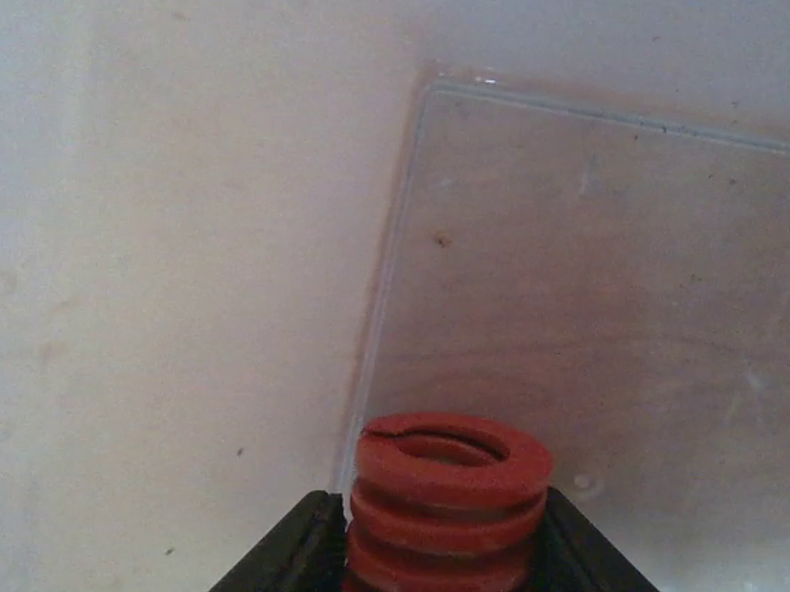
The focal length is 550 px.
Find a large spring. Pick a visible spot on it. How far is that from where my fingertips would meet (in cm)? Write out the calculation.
Where the fingertips would meet: at (437, 515), depth ≈ 9.6 cm
Large spring: at (451, 485), depth ≈ 7.4 cm
Forward = object depth − fingertip depth = 7.4 − 9.6 = -2.2 cm
Right of the fingertips ≈ 0.2 cm
Down from the fingertips ≈ -1.2 cm
Total distance = √(forward² + right² + down²) = √((-2.2)² + 0.2² + (-1.2)²) = 2.5 cm
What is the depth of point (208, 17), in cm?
10.2
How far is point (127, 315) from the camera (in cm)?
11.4
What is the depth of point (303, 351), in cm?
10.6
